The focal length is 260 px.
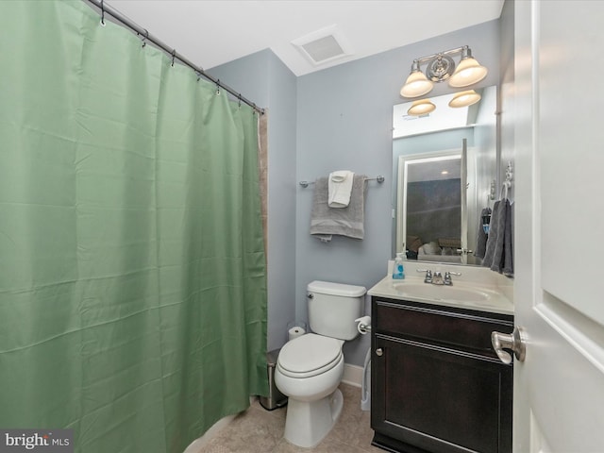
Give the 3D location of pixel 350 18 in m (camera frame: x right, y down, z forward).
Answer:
(0.29, -1.23, 1.57)

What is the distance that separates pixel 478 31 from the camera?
5.26 ft

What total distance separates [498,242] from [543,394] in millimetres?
976

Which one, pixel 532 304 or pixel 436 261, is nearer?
pixel 532 304

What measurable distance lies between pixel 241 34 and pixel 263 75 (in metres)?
0.27

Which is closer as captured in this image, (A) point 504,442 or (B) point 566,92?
(B) point 566,92

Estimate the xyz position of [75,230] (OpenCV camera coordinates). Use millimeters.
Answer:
(-768, 14, 898)

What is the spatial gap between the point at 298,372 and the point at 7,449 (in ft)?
3.43

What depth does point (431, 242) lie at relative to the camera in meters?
1.71

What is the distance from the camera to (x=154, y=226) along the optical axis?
3.69ft

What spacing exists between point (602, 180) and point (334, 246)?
1.76 m

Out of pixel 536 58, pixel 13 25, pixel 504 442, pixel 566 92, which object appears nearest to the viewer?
pixel 566 92

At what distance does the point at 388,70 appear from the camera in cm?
185

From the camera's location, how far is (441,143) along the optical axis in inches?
66.4

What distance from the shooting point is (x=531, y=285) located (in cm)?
50

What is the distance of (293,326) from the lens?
211 cm

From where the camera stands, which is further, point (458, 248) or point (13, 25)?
point (458, 248)

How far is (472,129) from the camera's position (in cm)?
162

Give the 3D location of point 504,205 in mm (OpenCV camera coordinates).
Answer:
(939, -99, 1228)

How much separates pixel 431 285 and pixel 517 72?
1224 millimetres

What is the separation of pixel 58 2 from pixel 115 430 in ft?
4.88

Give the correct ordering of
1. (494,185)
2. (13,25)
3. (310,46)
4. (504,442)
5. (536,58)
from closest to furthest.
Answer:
(536,58) < (13,25) < (504,442) < (494,185) < (310,46)

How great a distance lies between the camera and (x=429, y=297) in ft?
4.25
